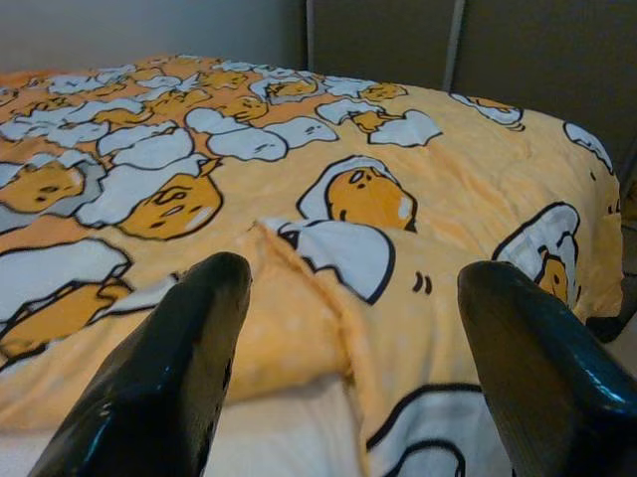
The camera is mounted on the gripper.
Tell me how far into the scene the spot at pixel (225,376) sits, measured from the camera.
9.0 cm
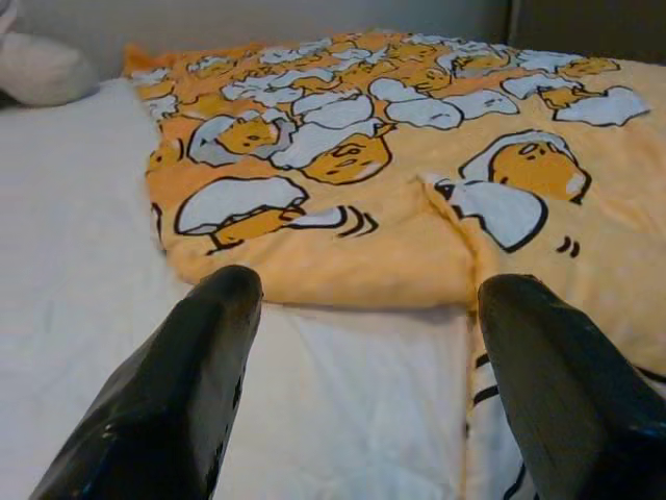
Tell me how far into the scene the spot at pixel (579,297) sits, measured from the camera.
30.3 cm
